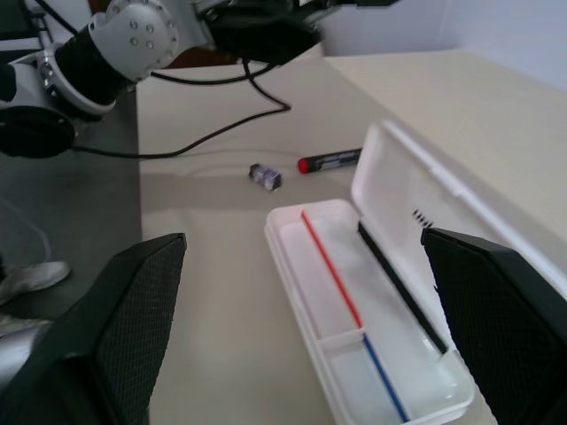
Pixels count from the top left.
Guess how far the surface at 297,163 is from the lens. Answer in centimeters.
42.6

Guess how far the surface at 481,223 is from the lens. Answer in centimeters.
19.8

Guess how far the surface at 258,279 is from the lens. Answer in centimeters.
28.8

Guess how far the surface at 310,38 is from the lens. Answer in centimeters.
24.9

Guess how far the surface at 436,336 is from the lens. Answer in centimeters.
23.7

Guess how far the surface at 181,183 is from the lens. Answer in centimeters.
38.9

